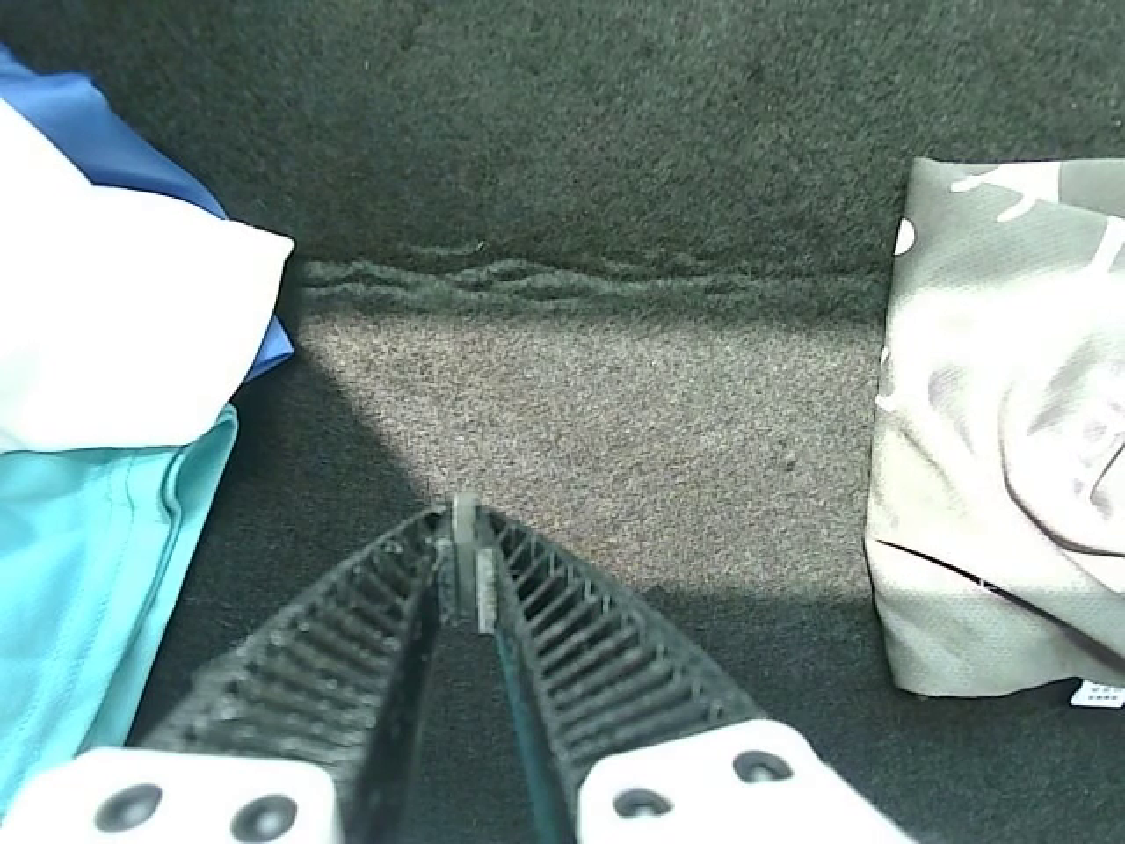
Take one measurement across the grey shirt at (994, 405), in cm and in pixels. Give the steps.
Actual size ≈ 15.9 cm
Opposite edges: (994, 164), (994, 697)
Apparent size = 697 − 164 = 533 px
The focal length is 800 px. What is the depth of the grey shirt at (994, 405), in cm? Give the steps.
Depth = focal length × actual size ÷ apparent size = 800 × 15.9 ÷ 533 = 23.9 cm
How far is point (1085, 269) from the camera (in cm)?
22.1
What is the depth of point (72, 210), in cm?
19.5
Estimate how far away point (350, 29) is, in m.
0.215
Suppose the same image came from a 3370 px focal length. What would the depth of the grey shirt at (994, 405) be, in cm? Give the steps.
Depth = focal length × actual size ÷ apparent size = 3370 × 15.9 ÷ 533 = 100.5 cm
